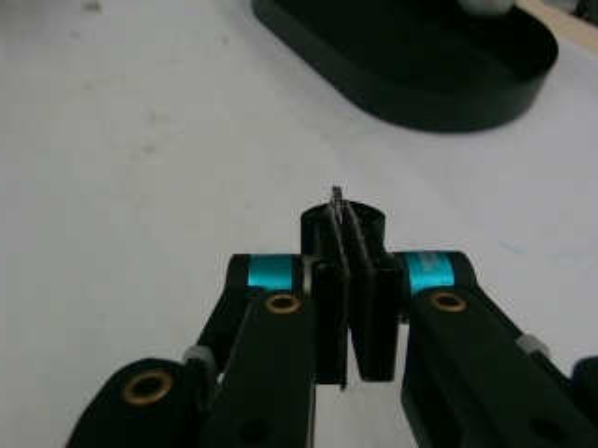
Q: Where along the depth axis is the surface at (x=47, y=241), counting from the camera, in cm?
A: 21.5 cm.
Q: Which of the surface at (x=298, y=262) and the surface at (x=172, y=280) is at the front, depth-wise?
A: The surface at (x=298, y=262).
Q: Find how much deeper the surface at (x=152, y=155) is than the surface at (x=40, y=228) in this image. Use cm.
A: 3.5 cm.
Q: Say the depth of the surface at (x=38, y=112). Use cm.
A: 28.9 cm.
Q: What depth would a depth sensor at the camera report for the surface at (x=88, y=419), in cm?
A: 5.0 cm.
